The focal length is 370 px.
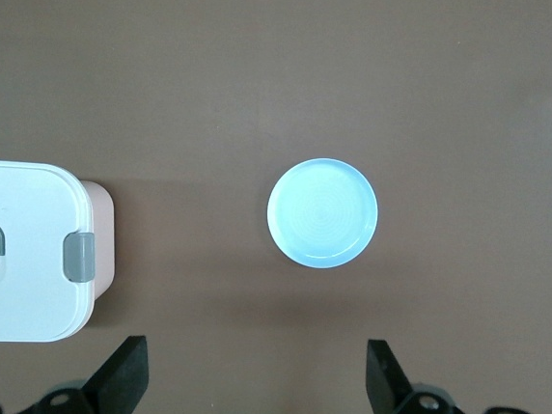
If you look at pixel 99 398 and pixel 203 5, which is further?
pixel 203 5

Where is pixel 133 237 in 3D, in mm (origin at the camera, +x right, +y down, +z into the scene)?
(-245, 53, 648)

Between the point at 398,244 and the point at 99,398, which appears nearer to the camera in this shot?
the point at 99,398

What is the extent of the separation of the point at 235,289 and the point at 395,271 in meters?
0.282

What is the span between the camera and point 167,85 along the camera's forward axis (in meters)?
0.625

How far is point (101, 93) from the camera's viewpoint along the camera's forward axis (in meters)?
0.627

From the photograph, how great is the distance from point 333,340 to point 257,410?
192 millimetres

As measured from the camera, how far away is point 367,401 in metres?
0.672

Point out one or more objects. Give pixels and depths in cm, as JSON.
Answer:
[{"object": "box", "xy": [22, 298], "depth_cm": 49.4}]

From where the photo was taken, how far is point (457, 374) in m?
0.666

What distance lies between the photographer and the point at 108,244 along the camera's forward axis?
60.2cm

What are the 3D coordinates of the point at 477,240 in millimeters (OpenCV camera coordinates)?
(354, 60, 645)

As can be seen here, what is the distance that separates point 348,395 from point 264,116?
0.521 metres

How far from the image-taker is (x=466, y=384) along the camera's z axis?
66.8 centimetres

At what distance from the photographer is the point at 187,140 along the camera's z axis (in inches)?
24.92

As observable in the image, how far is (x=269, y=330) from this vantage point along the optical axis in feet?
2.170

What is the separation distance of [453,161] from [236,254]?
0.405 meters

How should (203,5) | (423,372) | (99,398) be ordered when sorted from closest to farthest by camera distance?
(99,398) < (203,5) < (423,372)
